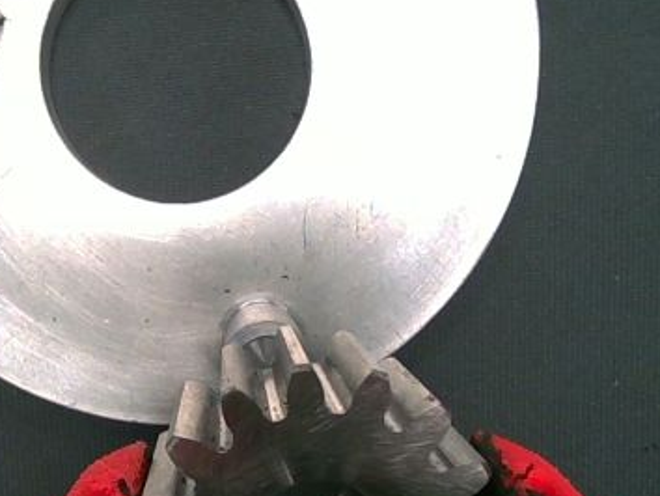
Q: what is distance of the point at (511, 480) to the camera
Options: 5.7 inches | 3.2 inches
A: 3.2 inches
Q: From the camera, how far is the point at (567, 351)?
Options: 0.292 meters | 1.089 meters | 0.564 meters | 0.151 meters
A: 0.151 meters
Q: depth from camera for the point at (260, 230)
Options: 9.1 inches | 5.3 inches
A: 5.3 inches
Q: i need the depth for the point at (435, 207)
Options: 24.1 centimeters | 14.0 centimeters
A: 14.0 centimeters
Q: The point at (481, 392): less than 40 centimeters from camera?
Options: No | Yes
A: Yes
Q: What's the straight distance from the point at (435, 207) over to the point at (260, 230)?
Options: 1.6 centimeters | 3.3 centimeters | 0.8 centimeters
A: 3.3 centimeters
